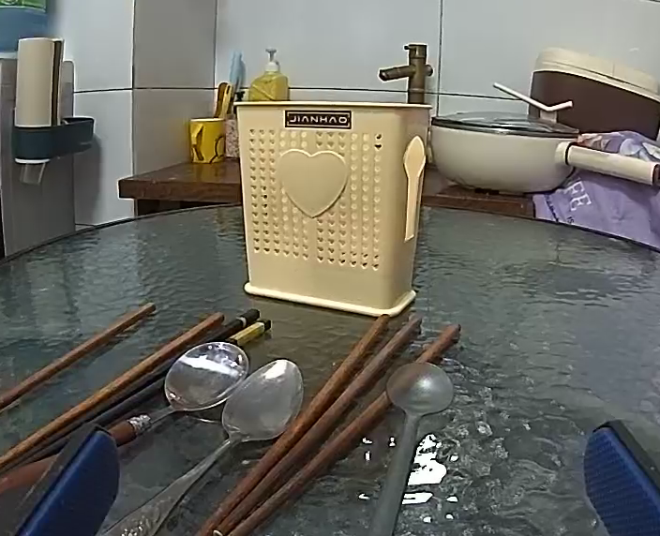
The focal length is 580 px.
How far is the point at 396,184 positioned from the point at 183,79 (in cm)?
107.6

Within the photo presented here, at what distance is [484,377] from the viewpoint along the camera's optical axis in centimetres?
33.9

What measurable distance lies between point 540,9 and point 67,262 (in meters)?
1.23

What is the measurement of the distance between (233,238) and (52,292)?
0.24 meters

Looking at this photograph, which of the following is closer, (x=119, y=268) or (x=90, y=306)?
(x=90, y=306)

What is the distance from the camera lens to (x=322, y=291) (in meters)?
0.45

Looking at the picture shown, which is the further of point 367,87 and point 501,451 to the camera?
point 367,87

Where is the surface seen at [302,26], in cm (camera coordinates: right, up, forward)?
(-7.4, 62.1, 139.8)

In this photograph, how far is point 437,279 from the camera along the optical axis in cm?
53.3

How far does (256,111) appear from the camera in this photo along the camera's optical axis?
429mm

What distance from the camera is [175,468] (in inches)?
9.75

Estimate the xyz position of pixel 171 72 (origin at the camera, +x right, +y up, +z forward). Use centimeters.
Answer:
(-37.2, 45.2, 125.5)

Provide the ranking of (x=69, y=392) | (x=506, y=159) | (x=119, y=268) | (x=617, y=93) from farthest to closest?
(x=617, y=93)
(x=506, y=159)
(x=119, y=268)
(x=69, y=392)

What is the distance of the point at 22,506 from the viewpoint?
79 millimetres

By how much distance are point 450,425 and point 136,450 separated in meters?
0.16

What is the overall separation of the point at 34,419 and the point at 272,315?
0.20 m

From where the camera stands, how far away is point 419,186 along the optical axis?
17.10 inches

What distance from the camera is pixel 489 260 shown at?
594 millimetres

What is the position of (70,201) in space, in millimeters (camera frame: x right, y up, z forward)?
(-584, 148, 1202)

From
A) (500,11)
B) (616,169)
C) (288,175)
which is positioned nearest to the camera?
(288,175)

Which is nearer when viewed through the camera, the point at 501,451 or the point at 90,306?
the point at 501,451

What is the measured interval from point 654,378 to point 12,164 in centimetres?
108.8

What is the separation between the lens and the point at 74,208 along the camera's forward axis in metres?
1.22
